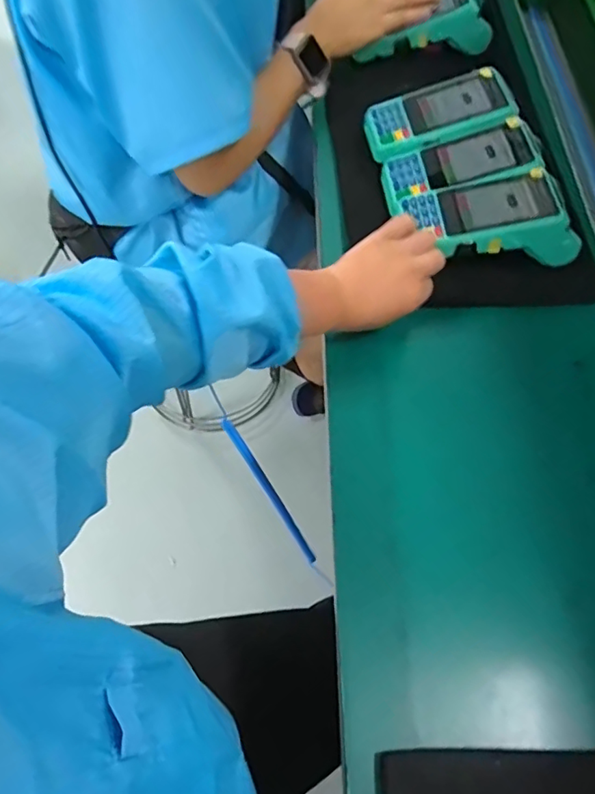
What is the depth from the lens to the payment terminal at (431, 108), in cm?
59.0
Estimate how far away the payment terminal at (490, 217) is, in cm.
52.1
